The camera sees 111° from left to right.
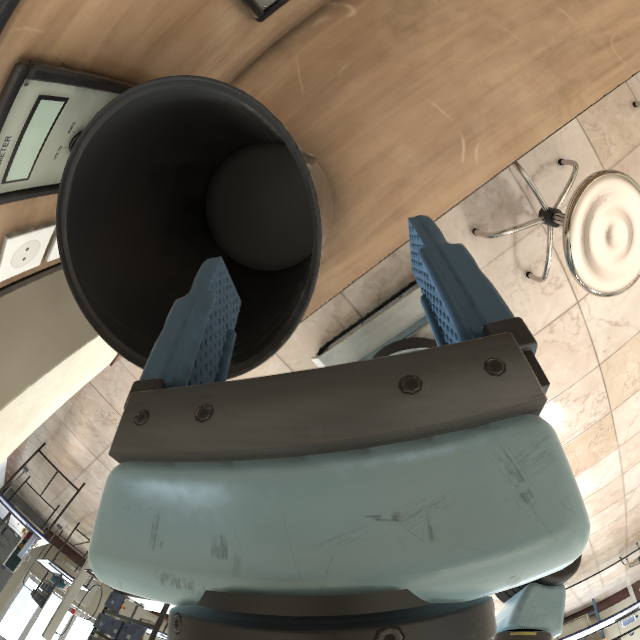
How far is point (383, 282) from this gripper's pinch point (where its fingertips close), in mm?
1136

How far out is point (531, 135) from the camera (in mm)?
355

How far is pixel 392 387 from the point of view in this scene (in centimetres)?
6.2

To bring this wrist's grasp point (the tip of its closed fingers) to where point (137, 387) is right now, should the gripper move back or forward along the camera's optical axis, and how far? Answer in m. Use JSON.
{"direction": "back", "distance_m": 0.062}

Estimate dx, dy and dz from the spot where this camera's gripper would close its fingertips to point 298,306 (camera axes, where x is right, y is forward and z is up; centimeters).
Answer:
(-1.4, 7.6, -1.8)

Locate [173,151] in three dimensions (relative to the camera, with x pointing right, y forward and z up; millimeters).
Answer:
(-164, 313, 189)

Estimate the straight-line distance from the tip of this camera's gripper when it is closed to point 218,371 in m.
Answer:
0.07

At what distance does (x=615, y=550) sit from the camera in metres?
1.95

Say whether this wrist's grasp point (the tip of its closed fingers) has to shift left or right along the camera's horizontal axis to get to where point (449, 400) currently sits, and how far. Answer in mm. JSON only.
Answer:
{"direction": "right", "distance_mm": 25}

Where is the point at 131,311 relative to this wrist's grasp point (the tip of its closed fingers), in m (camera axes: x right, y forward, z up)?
(-0.189, 0.146, -0.019)

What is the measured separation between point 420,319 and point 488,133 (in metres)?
0.82

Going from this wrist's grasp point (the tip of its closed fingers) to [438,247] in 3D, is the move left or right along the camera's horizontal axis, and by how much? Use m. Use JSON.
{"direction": "right", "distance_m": 0.043}

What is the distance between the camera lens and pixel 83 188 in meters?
0.23

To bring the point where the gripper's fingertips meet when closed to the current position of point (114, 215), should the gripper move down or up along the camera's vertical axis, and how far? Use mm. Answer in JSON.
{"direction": "up", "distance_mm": 81}

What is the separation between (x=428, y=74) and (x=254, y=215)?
1.064ft

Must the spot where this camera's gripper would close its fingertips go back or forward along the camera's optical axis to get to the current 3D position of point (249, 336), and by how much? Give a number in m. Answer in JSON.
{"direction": "forward", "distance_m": 0.149}

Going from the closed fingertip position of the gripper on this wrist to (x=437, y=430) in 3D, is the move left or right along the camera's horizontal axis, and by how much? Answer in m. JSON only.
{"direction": "right", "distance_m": 0.021}

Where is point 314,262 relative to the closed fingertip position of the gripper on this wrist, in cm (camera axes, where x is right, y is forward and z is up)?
(-0.3, 6.0, 1.0)

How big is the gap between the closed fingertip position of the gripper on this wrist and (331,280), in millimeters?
340

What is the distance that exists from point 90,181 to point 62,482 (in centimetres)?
408.0
